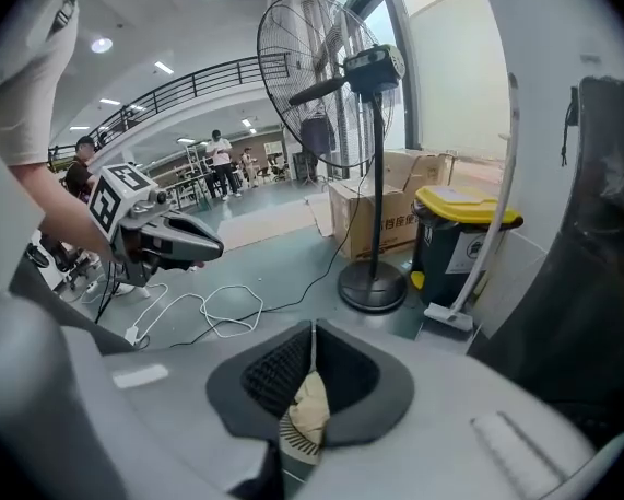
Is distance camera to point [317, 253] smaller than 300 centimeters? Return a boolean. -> True
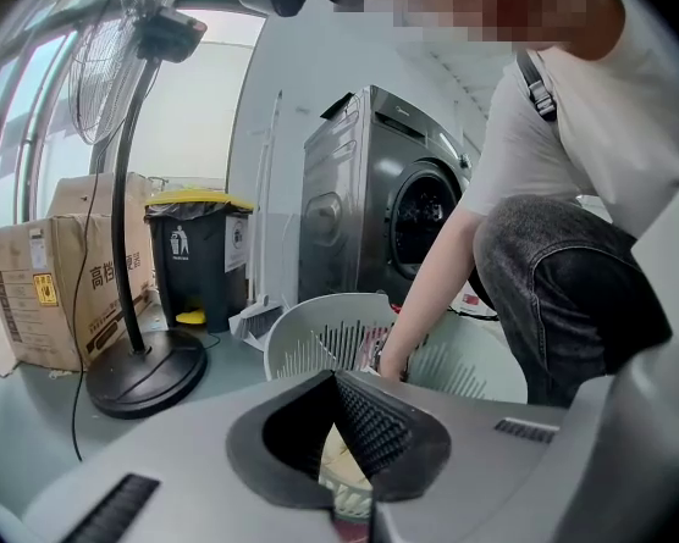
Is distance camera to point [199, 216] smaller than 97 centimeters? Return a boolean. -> True
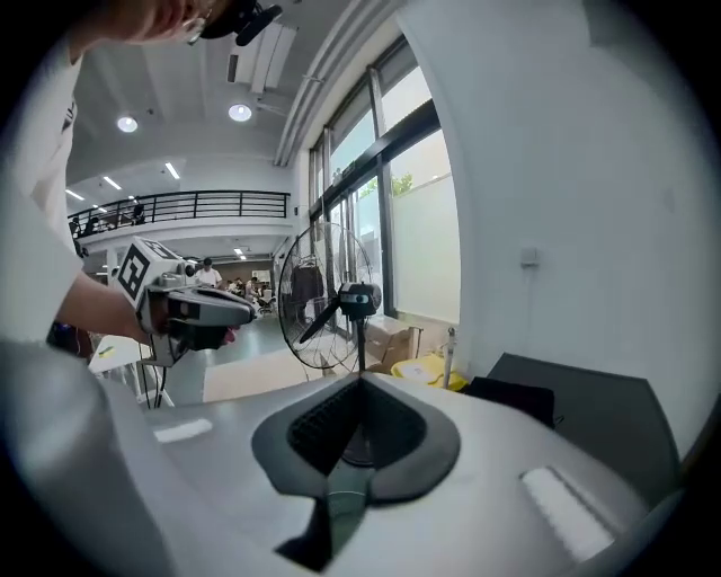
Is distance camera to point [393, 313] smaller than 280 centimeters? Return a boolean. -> True
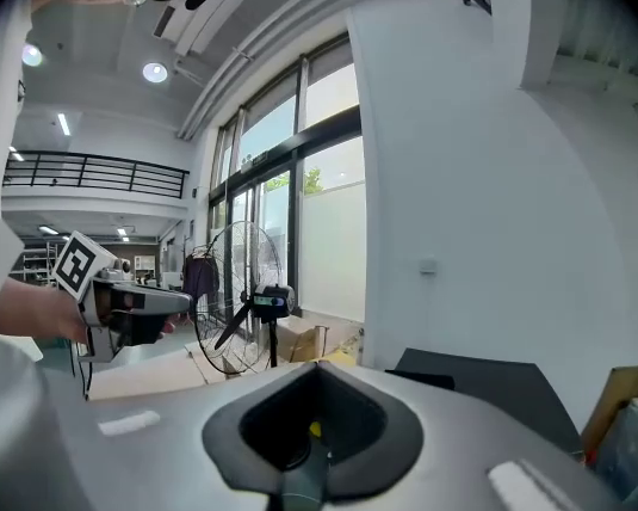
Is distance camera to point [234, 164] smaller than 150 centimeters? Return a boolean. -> False
